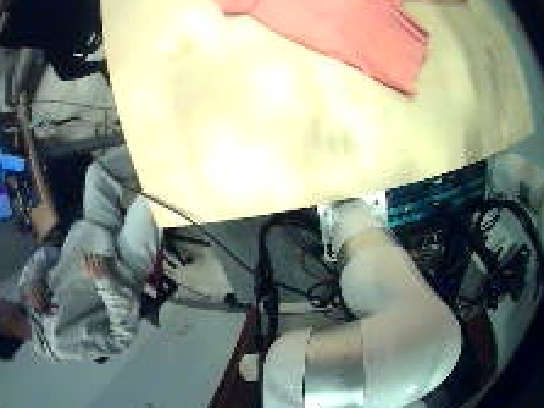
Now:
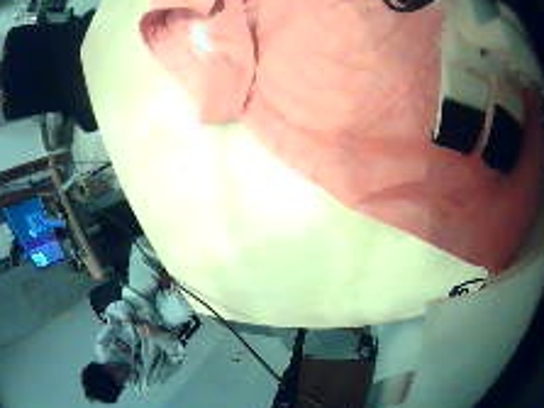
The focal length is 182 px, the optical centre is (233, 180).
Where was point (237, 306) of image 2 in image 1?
[207, 200]
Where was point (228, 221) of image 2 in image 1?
[216, 107]
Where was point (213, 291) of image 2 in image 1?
[186, 189]
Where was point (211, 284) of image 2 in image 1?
[185, 180]
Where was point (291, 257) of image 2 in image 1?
[260, 133]
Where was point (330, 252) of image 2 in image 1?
[287, 126]
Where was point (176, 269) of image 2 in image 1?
[152, 174]
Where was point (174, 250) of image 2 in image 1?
[156, 150]
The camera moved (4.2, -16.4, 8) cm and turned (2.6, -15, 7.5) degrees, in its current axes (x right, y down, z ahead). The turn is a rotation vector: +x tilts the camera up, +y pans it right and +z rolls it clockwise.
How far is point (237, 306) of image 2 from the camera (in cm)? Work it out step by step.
In image 1: (207, 200)
Lens distortion: too large to triangulate
Depth ≈ 28.2 cm
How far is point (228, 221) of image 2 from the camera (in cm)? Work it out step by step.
In image 1: (216, 107)
Lens distortion: small
With the camera's turn undone = (216, 107) rotated by (-2.6, 15, -7.5) degrees = (255, 116)
Disparity in y = 116 − 221 = -105 px
Pixels from centre = 116 − 180 = -64 px
Depth = (focal length × move down − pixels from centre × move ahead) ÷ disparity = (182 × (-16.4) − (-64) × 8) ÷ (-105) = (-2984.8 − (-512)) ÷ (-105) = -2472.8 ÷ (-105) = 23.6 cm
